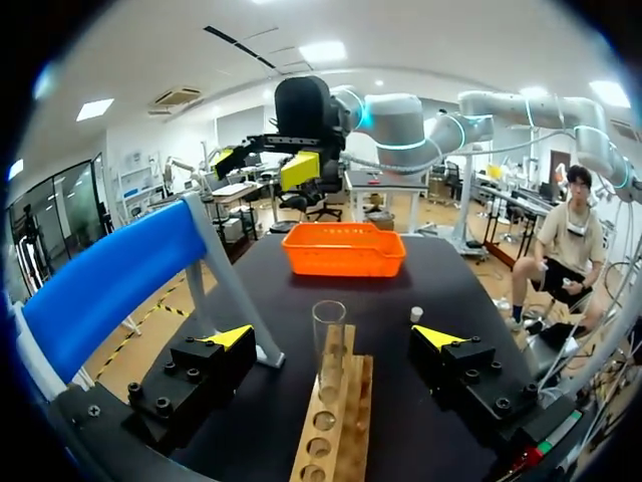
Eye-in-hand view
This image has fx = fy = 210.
| the stopper at 416,314 distance from the spot at pixel 227,154 | 39.4 cm. |
| the spot at pixel 365,219 distance from the orange tray at 343,250 | 202.3 cm. |
| the spot at pixel 248,236 distance from the spot at pixel 379,316 | 250.7 cm. |
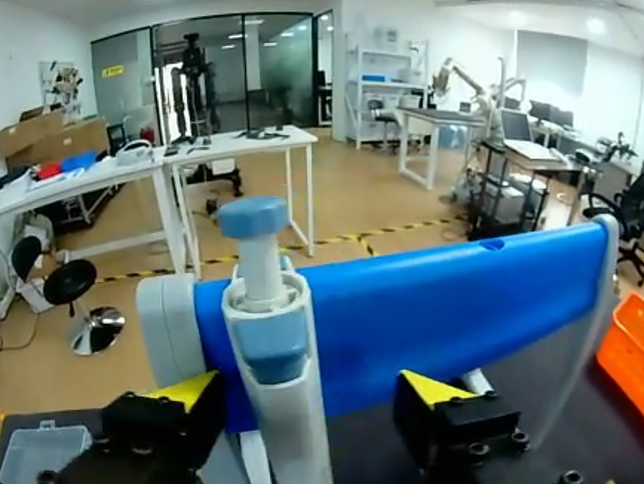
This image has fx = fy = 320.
| the blue holder at 454,311 distance from the pipette at 263,334 | 9.0 cm. |
| the spot at pixel 134,46 distance from the spot at pixel 134,172 | 456.8 cm. |
| the spot at pixel 551,220 distance from the spot at pixel 40,199 | 395.1 cm. |
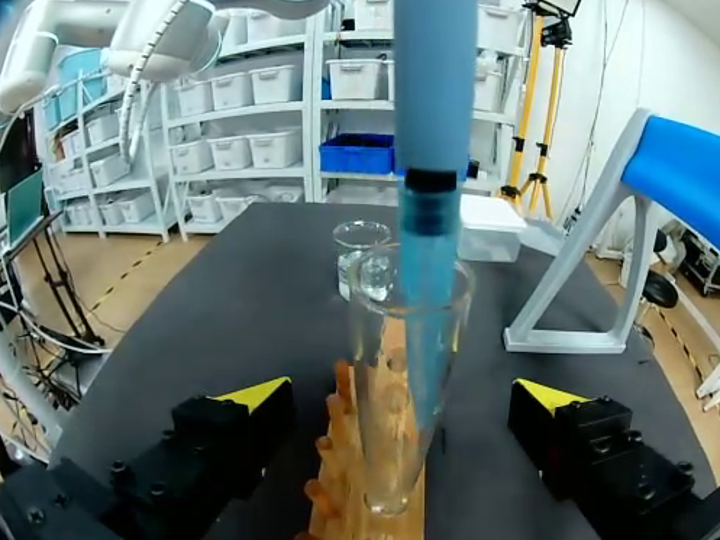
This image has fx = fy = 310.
| the spot at pixel 181,271 distance from the spot at pixel 154,317 | 11.3 cm. |
| the spot at pixel 648,387 distance from the spot at pixel 184,129 | 309.8 cm. |
| the spot at pixel 490,165 distance from the spot at pixel 315,119 | 129.0 cm. |
